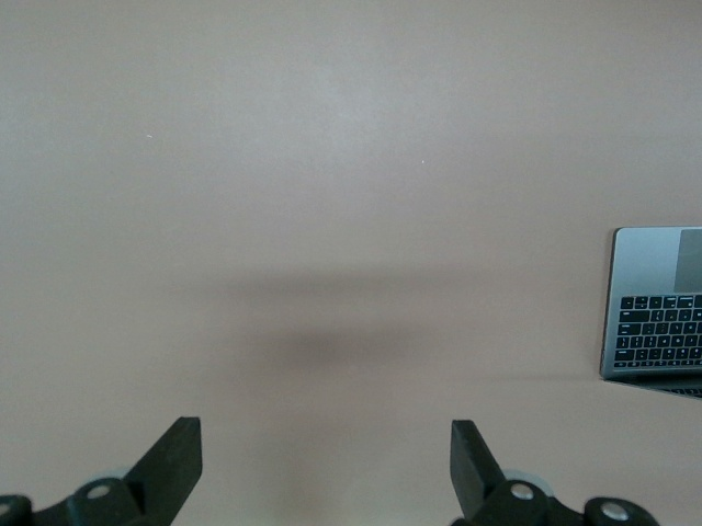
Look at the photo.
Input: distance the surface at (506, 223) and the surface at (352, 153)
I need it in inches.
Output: My estimate is 8.4 inches.
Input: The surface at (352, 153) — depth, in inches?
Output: Around 20.4 inches.
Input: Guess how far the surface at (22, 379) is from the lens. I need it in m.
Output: Estimated at 0.557 meters.
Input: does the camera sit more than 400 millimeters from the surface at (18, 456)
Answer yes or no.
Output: yes
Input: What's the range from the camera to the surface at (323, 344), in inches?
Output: About 22.1 inches.
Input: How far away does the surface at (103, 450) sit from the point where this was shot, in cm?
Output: Maybe 58.0 centimeters.
